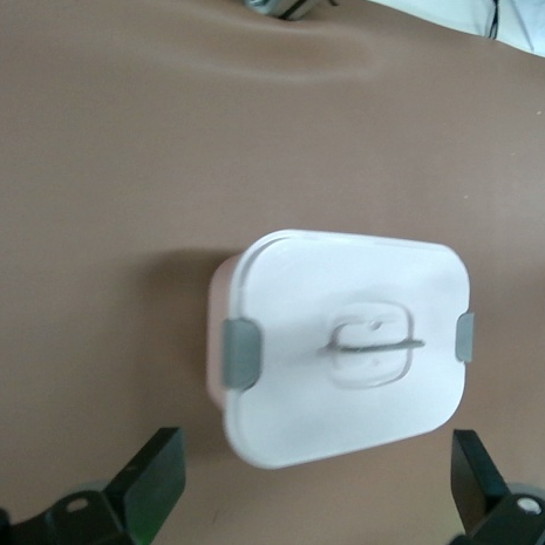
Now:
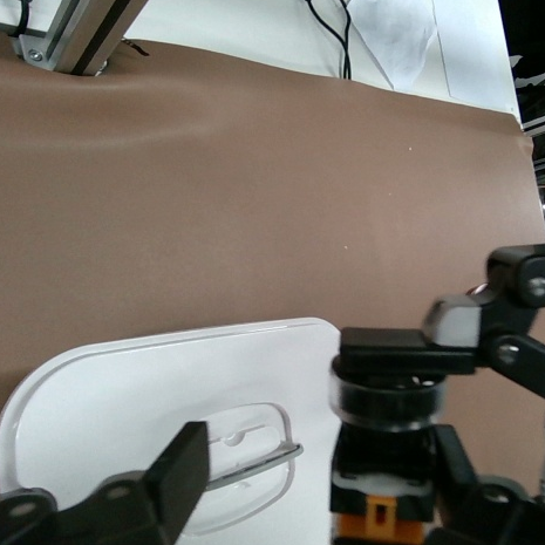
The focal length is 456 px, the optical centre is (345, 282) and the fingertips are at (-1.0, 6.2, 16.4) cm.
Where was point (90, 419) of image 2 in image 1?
[287, 283]
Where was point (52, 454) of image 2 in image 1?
[263, 300]
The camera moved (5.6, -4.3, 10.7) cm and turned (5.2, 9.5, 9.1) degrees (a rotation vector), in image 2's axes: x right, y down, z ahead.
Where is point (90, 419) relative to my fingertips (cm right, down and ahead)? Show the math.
Match in image 1: (287, 283)
Lens distortion: small
Without the rotation = (287, 283) rotated by (-5.2, -9.5, -9.1) degrees = (212, 341)
Parallax in x = 212 - 90 = 122 px
Pixels from centre = 212 - 345 = -133 px
Depth = (focal length × move right - pixels from centre × move ahead) / parallax = (456 × 5.6 - (-133) × 10.7) / 122 = (2553.6 - (-1423.1)) / 122 = 3976.7 / 122 = 32.6 cm
Right of the camera ≈ -18.5 cm
Down from the camera ≈ 9.8 cm
From the fingertips = (right, down, depth) - fingertips = (-18.5, 9.8, 32.6) - (-1.0, 6.2, 16.4) = (-17.5, 3.6, 16.2) cm
Is that point where the fingertips would close? no
